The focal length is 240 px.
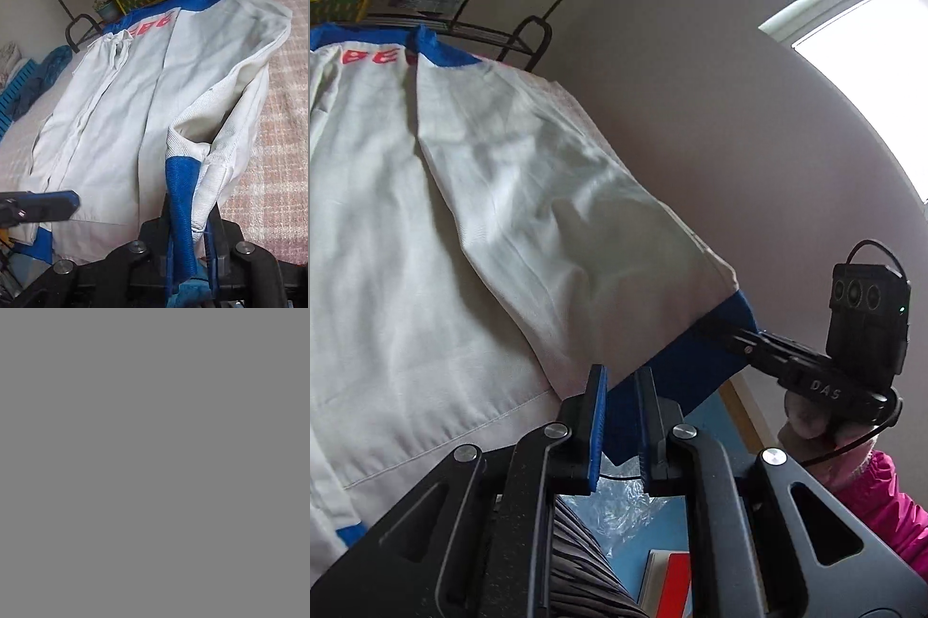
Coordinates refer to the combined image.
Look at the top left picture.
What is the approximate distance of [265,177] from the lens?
0.196m

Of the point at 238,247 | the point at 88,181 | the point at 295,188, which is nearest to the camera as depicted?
the point at 238,247

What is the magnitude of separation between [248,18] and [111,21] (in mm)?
1123

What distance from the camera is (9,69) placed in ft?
6.403

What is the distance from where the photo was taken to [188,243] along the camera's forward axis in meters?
0.089

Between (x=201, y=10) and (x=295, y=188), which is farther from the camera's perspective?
(x=201, y=10)

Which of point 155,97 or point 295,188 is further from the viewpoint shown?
point 155,97

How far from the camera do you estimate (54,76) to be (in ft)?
2.415

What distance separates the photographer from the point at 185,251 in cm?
8.7

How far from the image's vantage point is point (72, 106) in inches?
17.66

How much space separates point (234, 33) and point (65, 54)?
26.51 inches

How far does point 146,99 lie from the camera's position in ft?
1.123

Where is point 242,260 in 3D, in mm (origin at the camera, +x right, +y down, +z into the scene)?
(28, 35, 69)

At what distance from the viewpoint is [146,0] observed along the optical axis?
1.029m

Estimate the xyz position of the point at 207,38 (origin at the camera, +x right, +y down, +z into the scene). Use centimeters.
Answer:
(8.6, -19.2, 36.3)

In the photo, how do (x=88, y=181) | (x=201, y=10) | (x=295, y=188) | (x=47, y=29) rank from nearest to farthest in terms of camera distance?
(x=295, y=188), (x=88, y=181), (x=201, y=10), (x=47, y=29)

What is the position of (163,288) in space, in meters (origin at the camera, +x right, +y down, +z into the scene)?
(0.002, 0.041, 0.066)

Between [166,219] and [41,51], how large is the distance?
2.475m

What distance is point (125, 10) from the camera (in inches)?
43.90

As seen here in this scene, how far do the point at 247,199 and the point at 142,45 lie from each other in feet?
1.325

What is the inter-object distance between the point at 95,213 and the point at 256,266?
224mm

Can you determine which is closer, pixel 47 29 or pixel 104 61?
pixel 104 61

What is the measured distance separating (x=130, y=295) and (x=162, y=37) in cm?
48.2
